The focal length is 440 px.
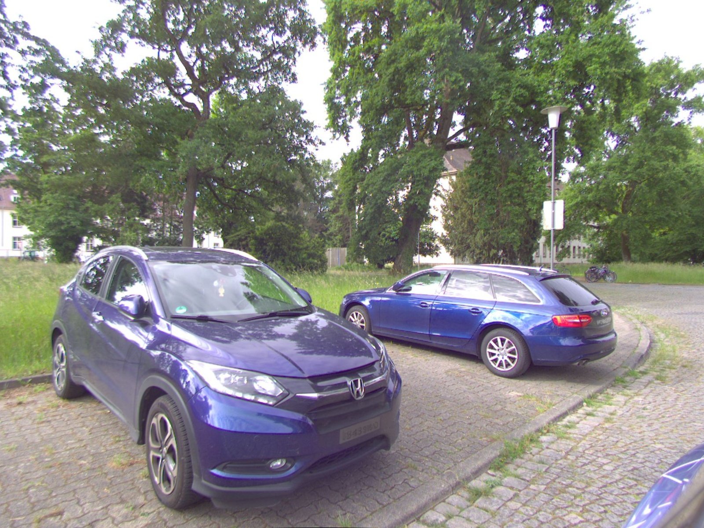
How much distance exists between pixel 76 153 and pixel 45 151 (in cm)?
2887

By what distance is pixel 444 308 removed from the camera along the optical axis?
6713 millimetres

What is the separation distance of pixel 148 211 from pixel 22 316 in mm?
38972

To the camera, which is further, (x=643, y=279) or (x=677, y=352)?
(x=643, y=279)

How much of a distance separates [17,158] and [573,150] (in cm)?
5143

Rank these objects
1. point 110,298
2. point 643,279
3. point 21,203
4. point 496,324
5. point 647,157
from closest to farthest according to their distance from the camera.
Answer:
point 110,298 < point 496,324 < point 643,279 < point 21,203 < point 647,157

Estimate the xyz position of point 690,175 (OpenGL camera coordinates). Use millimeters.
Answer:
(33089, 8364, -44871)

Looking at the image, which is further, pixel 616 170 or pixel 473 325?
pixel 616 170

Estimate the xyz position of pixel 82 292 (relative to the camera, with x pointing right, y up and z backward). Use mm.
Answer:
(-2647, -270, -4142)

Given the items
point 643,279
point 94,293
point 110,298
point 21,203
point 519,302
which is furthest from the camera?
point 21,203

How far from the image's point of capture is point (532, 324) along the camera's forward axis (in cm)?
580

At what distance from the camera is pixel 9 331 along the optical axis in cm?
558

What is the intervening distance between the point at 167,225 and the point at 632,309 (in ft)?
126

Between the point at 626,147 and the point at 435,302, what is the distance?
5628cm

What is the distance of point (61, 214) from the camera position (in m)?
38.3

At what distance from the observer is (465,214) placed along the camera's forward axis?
41687mm

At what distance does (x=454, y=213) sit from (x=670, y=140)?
2821 cm

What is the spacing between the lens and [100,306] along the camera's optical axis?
3.58 meters

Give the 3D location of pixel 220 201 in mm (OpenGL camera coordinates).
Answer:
(-7795, 3549, -25409)

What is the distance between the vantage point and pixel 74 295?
14.1 ft

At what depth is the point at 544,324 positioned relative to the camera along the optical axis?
18.8 feet

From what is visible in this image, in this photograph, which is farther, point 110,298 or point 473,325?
point 473,325

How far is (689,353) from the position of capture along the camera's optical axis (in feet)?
25.3
